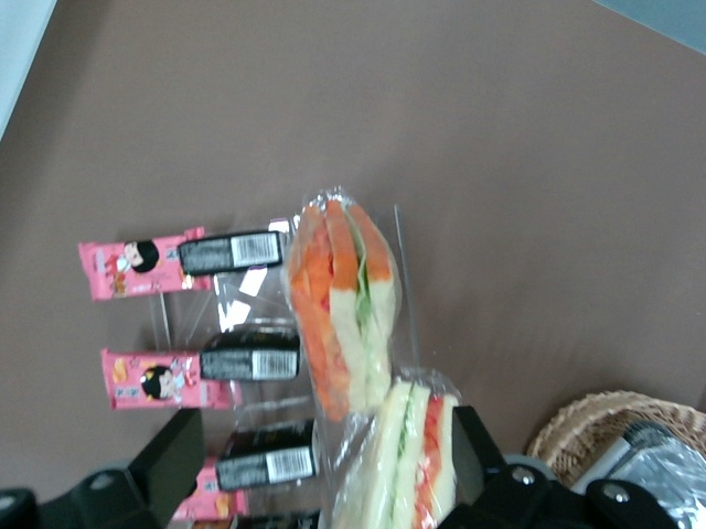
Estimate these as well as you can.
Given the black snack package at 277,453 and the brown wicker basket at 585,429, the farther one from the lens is the brown wicker basket.
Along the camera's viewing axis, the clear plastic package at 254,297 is 44.5 cm out.
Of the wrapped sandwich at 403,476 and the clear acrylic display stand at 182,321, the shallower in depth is the wrapped sandwich.
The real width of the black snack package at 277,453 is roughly 4.2 cm.
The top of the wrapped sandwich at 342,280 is 25.7 cm above the work surface.
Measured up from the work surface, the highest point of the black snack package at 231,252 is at 14.3 cm.
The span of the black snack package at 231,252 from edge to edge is 2.7 cm.
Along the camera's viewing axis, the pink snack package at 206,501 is 39.1 cm out.
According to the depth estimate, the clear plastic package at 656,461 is 38.3 cm from the camera.
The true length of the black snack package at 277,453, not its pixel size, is 7.5 cm.
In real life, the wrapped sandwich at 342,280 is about 14.5 cm long.
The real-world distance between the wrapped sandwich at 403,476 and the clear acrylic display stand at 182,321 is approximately 29.3 cm.
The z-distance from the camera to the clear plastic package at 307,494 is 43.2 cm.
